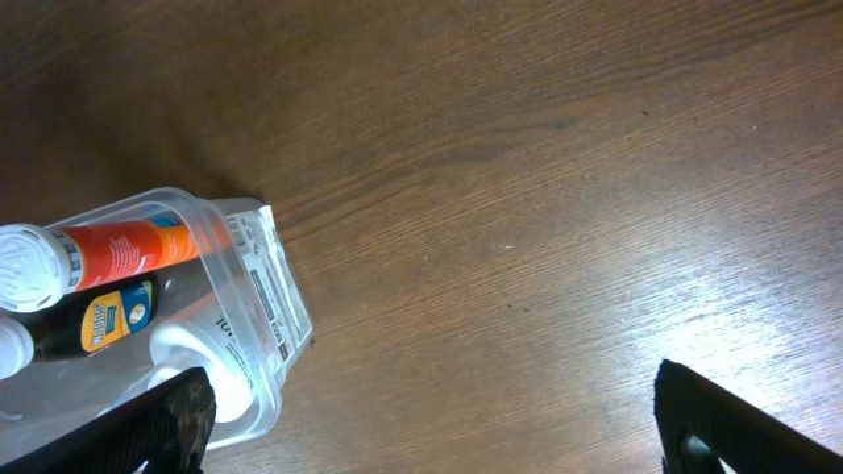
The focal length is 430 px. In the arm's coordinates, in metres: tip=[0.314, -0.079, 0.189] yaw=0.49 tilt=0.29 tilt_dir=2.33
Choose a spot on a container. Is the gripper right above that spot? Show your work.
Container: pixel (59, 393)
Going straight down, the gripper lands at: (442, 242)
Gap right in the image ≈ -0.302 m
Gap up in the image ≈ -0.128 m
Image right, in the arm's axes = (cos(yaw), sin(yaw)) = (cos(0.49), sin(0.49)) = (0.882, 0.471)
Image up, in the arm's axes = (-sin(yaw), cos(yaw)) = (-0.471, 0.882)
Move = gap right × image right + gap up × image up = -0.302 × (0.882, 0.471) + (-0.128) × (-0.471, 0.882) = (-0.206, -0.255) m
Target = tip + move = (0.314, -0.079) + (-0.206, -0.255) = (0.108, -0.334) m
Distance to move = √((-0.206)² + (-0.255)²) = 0.328 m
Lined up (within 0.02 m)? 0.328 ≥ 0.02, so no
